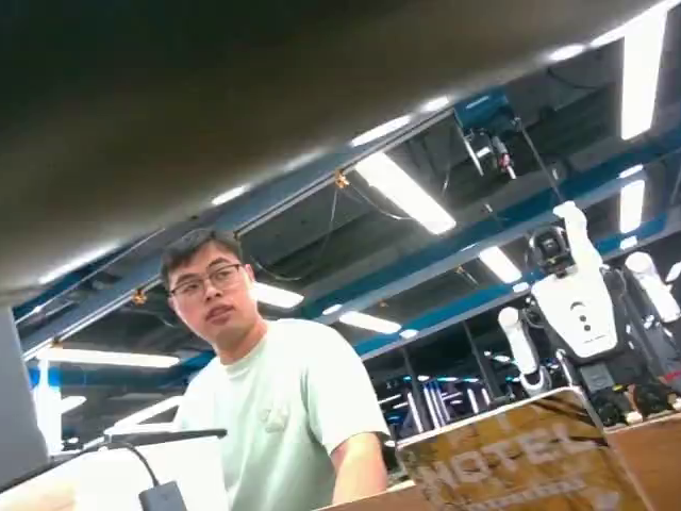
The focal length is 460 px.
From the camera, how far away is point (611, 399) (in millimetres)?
1581

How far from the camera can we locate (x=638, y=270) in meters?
1.726

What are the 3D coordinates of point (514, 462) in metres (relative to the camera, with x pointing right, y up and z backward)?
(0.049, -0.059, -0.128)

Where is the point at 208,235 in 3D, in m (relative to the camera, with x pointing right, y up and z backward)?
(-0.277, 0.041, -0.983)

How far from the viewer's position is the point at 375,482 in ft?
2.264

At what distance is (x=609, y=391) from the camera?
1.592 m

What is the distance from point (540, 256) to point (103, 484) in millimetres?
1931

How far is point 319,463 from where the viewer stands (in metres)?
0.871

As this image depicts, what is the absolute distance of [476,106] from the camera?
85.86 inches

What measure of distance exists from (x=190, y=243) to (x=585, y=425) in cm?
93.4

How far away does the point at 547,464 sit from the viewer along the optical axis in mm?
124

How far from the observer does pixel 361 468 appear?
0.704 m

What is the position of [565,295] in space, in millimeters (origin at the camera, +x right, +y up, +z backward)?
(910, -161, -1812)

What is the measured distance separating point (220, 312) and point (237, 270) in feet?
0.308

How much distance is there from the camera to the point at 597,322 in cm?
169.3
